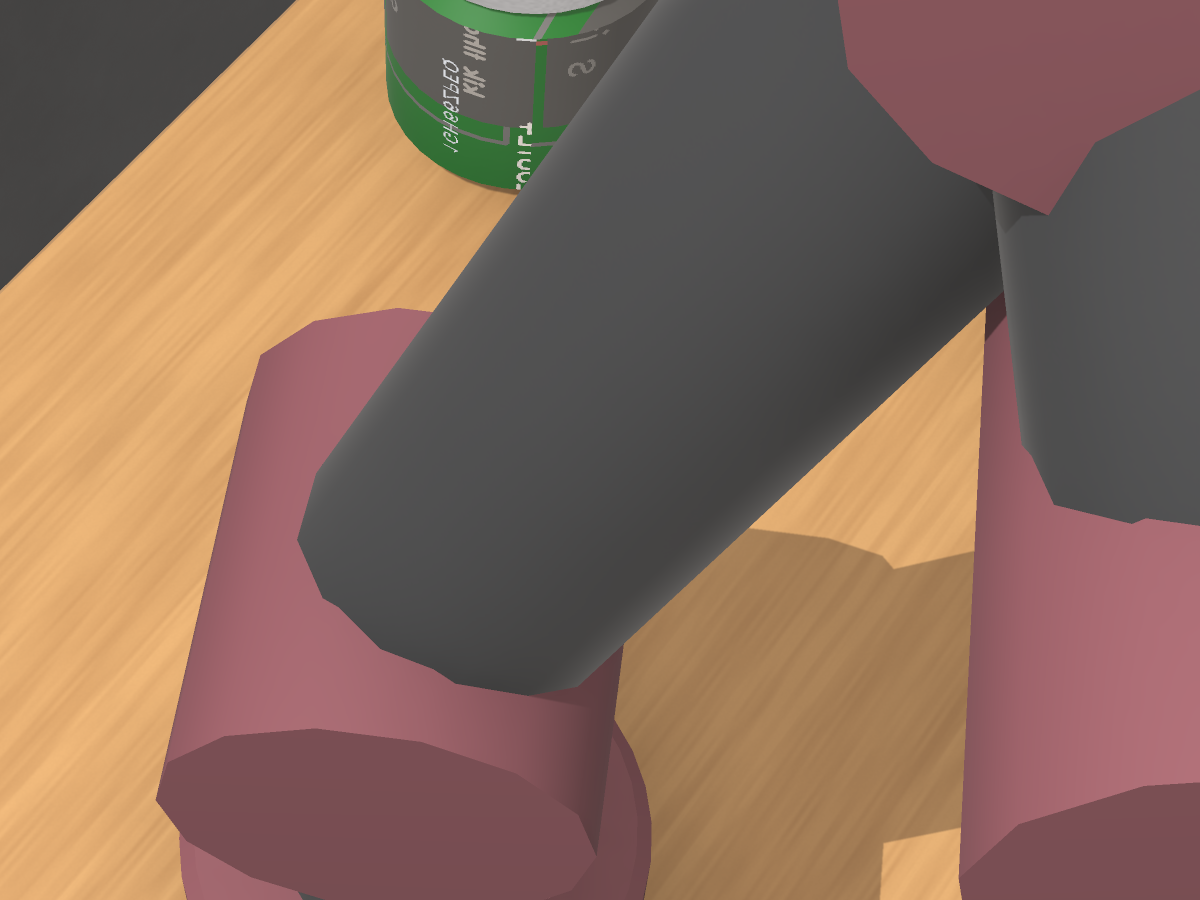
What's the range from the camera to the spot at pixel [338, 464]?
516 millimetres.
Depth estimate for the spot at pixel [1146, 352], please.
335 millimetres.
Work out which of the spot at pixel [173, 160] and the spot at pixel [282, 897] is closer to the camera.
The spot at pixel [282, 897].
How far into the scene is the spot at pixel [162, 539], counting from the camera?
743 millimetres.
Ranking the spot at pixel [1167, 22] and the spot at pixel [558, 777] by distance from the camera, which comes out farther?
The spot at pixel [558, 777].
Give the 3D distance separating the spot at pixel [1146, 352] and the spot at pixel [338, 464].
221 millimetres.
